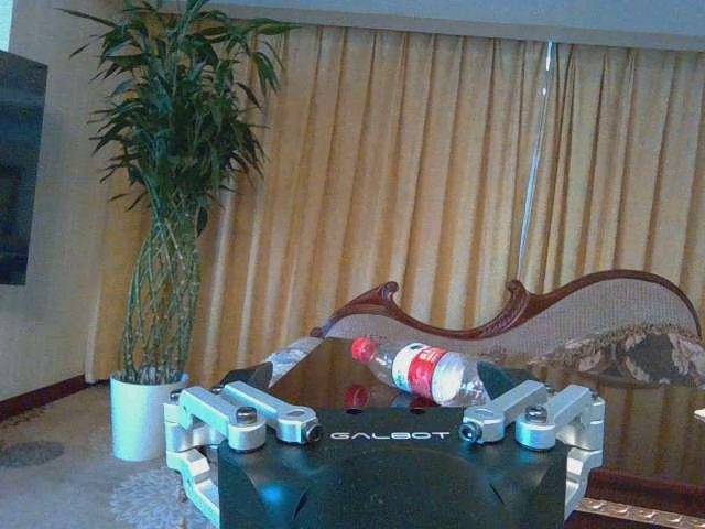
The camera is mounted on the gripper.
Q1. Need to know if the point at (687, 324) is further from the camera than the point at (30, 418).
A: Yes
B: No
A1. B: No

Q2. How much distance separates the camera from the point at (220, 195)?
A: 11.89 m
B: 5.48 m
C: 2.52 m
A2. C: 2.52 m

Q3. Can you tell how far the point at (206, 82) is from the camera?
A: 2.08 m
B: 0.99 m
A3. A: 2.08 m

Q4. What is the true 3D distance from the point at (206, 82) to the point at (220, 195)?
A: 0.65 m
B: 3.01 m
C: 0.30 m
D: 1.40 m
A4. A: 0.65 m

Q5. Quick check: how far is the point at (30, 418) from the point at (672, 278)?
A: 7.34 m
B: 3.44 m
A5. B: 3.44 m

Q6. Along the viewing direction, how far away is the point at (79, 141)?
A: 2.38 m
B: 1.41 m
A6. A: 2.38 m

Q7. Compute the depth of the point at (540, 119) in camera coordinates.
A: 2.45 m
B: 6.84 m
C: 4.10 m
A7. A: 2.45 m

